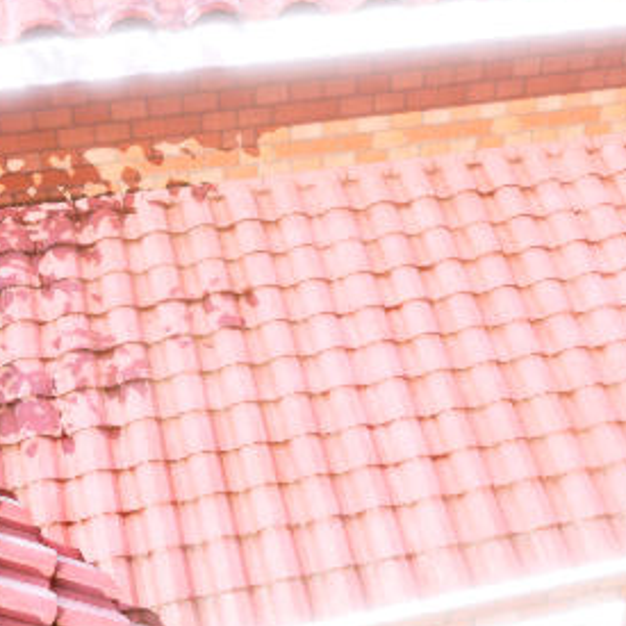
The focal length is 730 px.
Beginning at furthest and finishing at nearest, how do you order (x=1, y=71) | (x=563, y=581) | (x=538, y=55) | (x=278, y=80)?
(x=538, y=55), (x=278, y=80), (x=563, y=581), (x=1, y=71)

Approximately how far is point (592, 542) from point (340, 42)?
11.3 feet

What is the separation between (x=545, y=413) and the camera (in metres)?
5.02

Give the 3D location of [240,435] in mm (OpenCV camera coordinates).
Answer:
(-470, 791, 4528)

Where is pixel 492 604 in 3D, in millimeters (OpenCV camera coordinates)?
(1226, 2010, 4890)

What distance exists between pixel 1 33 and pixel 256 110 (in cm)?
180

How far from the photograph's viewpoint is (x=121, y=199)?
5309mm

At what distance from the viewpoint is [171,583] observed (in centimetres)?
395

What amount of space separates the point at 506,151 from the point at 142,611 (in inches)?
173

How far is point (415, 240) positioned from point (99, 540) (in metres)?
3.13

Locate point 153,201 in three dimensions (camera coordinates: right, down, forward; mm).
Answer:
(-1166, -759, 5371)

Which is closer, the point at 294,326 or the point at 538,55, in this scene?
the point at 294,326

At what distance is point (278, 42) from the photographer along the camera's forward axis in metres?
4.78

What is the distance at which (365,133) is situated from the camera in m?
5.79

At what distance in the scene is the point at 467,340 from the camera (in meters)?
5.21

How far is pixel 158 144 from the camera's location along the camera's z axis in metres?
5.32

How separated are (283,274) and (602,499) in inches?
102

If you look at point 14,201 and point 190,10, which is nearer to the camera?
point 190,10

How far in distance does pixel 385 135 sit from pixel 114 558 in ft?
12.0

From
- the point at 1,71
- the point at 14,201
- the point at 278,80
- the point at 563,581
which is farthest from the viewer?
the point at 278,80

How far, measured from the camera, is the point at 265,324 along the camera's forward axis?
5.00 metres

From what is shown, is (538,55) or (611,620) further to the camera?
(538,55)

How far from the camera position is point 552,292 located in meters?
5.52
